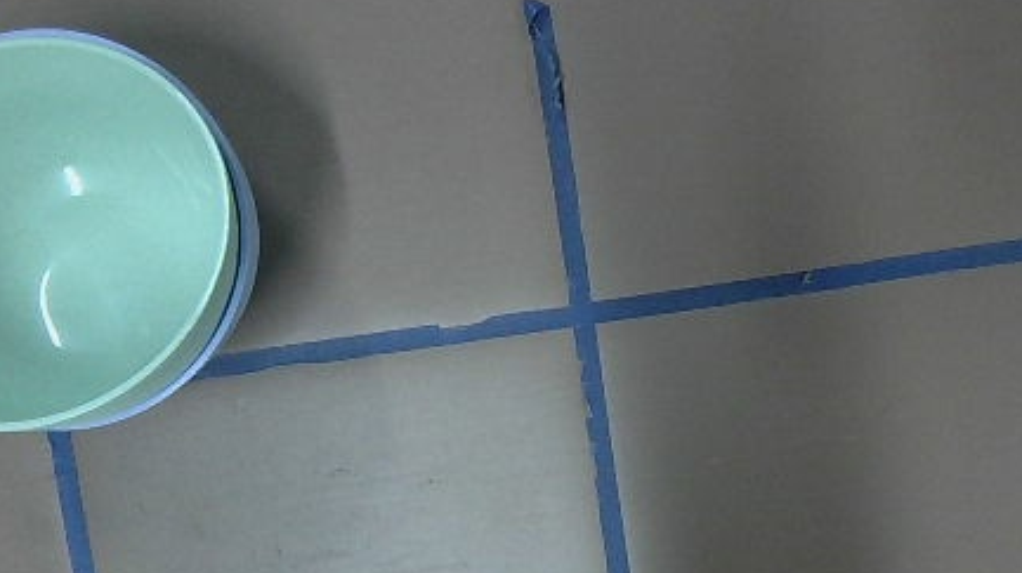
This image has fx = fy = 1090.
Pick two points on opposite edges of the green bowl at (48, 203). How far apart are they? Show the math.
Actual span: about 14.8 cm
Edges: (50, 34), (50, 425)
Span in the image = 425 - 34 = 391 px
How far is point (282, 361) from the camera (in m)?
0.49
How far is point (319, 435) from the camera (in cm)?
49.1
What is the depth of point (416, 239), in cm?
48.3
